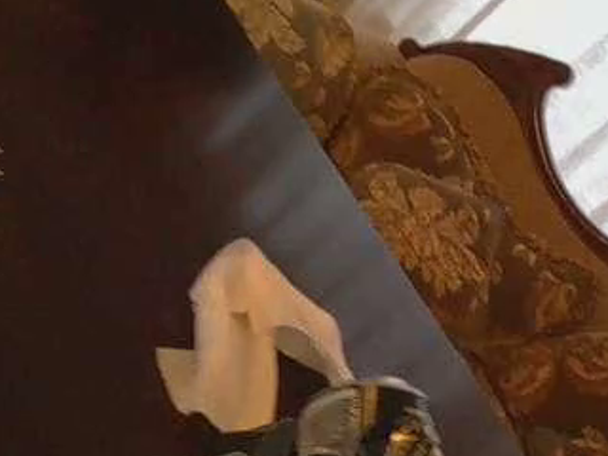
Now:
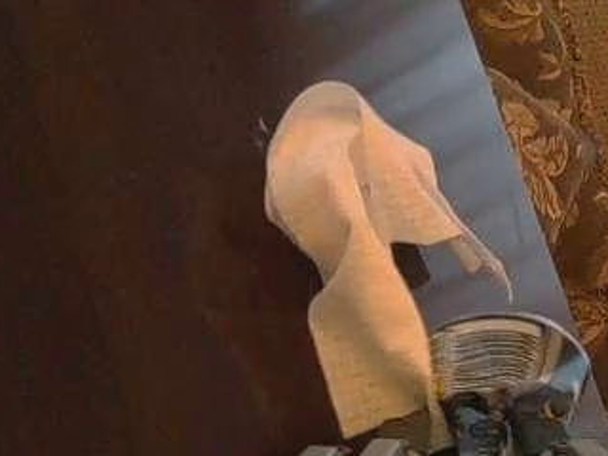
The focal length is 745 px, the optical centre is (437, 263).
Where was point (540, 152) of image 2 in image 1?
[452, 226]
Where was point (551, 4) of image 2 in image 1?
[431, 94]
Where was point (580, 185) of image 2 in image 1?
[496, 244]
